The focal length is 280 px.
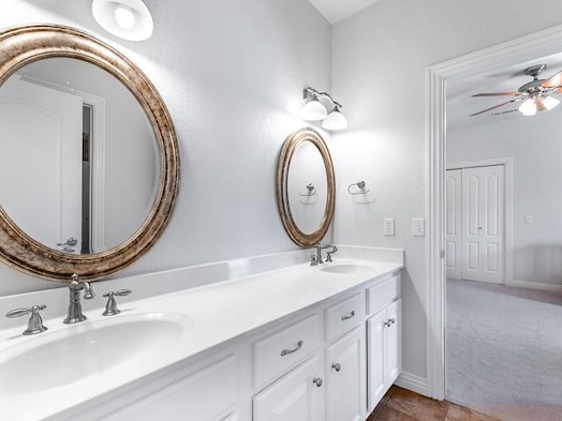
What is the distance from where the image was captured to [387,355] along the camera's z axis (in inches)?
68.1

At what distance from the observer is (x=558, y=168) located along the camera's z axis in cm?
424

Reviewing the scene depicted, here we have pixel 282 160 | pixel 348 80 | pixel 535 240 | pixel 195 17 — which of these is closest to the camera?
pixel 195 17

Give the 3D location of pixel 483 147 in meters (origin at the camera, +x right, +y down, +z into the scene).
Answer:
(3.31, -1.04, 4.82)

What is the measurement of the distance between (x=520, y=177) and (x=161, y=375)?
5623 millimetres

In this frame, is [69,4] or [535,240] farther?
[535,240]

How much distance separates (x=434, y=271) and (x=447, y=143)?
4233 millimetres

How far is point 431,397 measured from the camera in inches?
71.6

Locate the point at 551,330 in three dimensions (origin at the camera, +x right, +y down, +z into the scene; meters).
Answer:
(2.65, 1.18, 2.87)

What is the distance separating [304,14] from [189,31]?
109cm

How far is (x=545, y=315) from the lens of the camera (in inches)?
129

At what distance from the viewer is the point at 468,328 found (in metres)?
2.92

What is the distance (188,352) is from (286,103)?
1.65 metres

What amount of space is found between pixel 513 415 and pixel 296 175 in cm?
191

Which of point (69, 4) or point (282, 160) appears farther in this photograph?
point (282, 160)

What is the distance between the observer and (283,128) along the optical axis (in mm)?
1893

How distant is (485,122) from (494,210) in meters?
1.42

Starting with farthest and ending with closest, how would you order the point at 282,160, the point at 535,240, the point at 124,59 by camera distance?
1. the point at 535,240
2. the point at 282,160
3. the point at 124,59

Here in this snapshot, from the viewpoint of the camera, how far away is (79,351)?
832 mm

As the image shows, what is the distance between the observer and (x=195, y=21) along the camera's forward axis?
138cm

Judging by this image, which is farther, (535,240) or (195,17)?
(535,240)

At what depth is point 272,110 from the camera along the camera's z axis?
181 centimetres

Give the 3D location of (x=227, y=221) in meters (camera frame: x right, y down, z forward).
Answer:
(-0.29, 0.06, 1.50)
